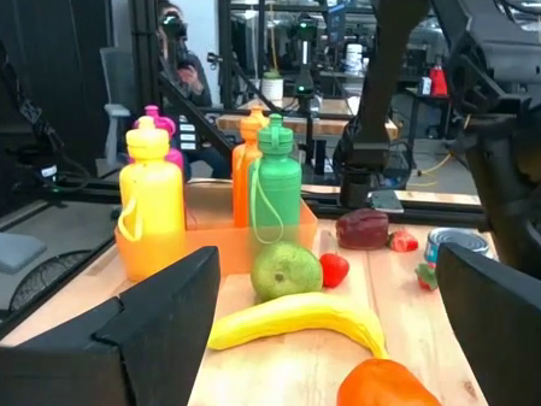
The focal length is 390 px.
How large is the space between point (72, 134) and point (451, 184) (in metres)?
3.179

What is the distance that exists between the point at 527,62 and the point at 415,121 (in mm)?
4075

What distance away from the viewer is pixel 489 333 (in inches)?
3.14

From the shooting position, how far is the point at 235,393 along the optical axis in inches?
13.26

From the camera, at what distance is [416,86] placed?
387.4 cm

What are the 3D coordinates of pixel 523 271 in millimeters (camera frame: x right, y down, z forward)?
(187, 51, 275)

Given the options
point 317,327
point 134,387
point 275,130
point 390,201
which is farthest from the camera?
point 390,201

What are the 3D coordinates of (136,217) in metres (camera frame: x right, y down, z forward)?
(-0.152, 0.016, 0.462)

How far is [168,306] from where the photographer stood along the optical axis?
0.250ft

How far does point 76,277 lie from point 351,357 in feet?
1.153

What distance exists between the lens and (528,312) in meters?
0.067

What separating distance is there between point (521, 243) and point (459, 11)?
7.94 inches

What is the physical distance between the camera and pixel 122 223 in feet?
1.536

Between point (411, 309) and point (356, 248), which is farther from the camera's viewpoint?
point (356, 248)

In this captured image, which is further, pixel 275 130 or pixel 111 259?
pixel 111 259

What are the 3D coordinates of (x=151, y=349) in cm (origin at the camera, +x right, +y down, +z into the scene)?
(-2.1, 2.6, 7.1)

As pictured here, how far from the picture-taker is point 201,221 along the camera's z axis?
662 millimetres

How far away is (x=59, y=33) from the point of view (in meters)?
3.036

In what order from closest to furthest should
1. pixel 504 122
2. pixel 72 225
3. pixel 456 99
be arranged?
pixel 504 122 → pixel 456 99 → pixel 72 225

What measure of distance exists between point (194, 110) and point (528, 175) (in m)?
0.536

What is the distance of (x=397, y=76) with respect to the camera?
55.5 centimetres

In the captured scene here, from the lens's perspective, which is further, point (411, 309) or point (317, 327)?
point (411, 309)

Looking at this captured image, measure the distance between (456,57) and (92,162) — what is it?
369.0 centimetres
